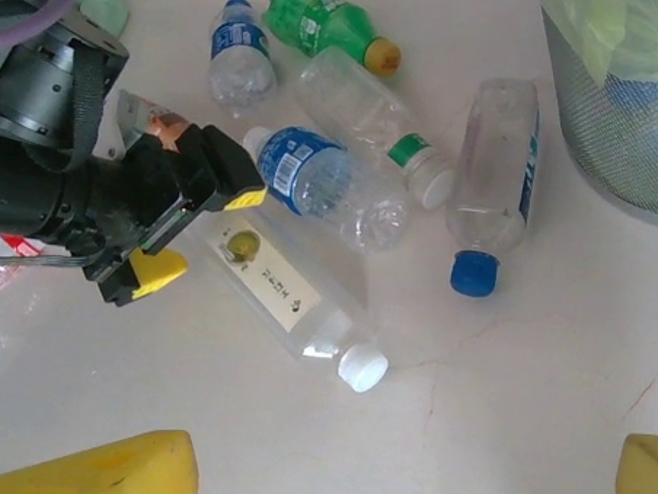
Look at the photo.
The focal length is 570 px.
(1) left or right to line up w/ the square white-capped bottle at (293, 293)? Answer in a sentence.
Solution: For alignment with the square white-capped bottle at (293, 293), the direction of travel is left.
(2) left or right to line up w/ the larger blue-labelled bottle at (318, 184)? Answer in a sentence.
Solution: For alignment with the larger blue-labelled bottle at (318, 184), the direction of travel is left.
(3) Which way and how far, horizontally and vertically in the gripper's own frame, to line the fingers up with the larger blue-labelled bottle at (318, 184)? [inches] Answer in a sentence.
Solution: To line the gripper up with the larger blue-labelled bottle at (318, 184) in its own frame, it should move 2.7 in to the left and 3.0 in down.
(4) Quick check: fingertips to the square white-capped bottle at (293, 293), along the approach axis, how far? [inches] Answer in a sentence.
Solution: The remaining forward travel before the fingers are even with the square white-capped bottle at (293, 293) is 10.7 in.
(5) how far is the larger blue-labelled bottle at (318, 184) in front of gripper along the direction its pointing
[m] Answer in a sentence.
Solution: The along-axis distance from the fingertips to the larger blue-labelled bottle at (318, 184) works out to 0.352 m.
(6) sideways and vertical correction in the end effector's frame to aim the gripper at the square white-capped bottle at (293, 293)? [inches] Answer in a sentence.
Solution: The in-plane displacement from the gripper axis to the square white-capped bottle at (293, 293) amounts to 3.0 in to the left and 5.0 in down.
